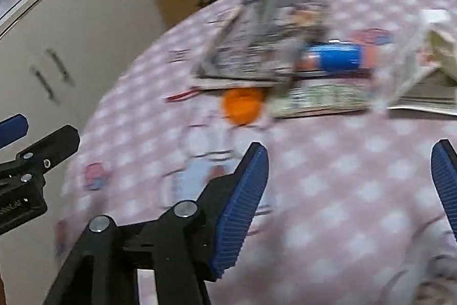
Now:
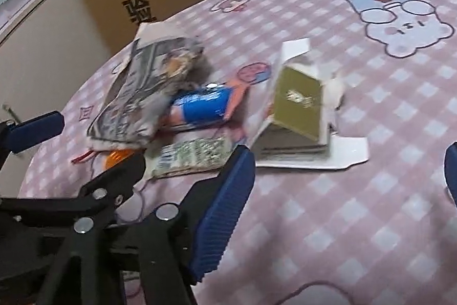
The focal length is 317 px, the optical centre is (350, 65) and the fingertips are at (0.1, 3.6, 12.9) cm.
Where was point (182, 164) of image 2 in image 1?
[319, 104]
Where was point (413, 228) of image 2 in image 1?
out of view
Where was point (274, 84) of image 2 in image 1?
[419, 41]
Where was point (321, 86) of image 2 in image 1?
[455, 49]
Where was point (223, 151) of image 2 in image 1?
[363, 95]
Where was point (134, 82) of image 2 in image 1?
[249, 29]
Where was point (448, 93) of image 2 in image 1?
out of view
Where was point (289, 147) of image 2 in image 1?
[422, 97]
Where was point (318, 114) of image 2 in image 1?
out of view
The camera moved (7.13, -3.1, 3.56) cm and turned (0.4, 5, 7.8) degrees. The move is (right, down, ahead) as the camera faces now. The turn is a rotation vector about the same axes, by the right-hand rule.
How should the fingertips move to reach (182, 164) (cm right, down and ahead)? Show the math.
Same point in image 1: (319, 104)
Lens distortion: too large to triangulate
Depth by eye ≈ 17.7 cm
Right of the camera ≈ -10.9 cm
Down from the camera ≈ 6.4 cm
From the fingertips = (right, down, depth) − fingertips = (-10.9, 6.4, 17.7) − (0.1, 3.6, 12.9) = (-11.0, 2.8, 4.8) cm
Would the fingertips close on that exact spot? no
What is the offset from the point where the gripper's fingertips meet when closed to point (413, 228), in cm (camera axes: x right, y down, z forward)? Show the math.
Same point in image 1: out of view, so can't triangulate
Depth by eye ≈ 14.0 cm
Right of the camera ≈ 3.1 cm
Down from the camera ≈ 8.1 cm
From the fingertips = (right, down, depth) − fingertips = (3.1, 8.1, 14.0) − (0.1, 3.6, 12.9) = (3.0, 4.5, 1.1) cm
Would the fingertips close on that exact spot? no
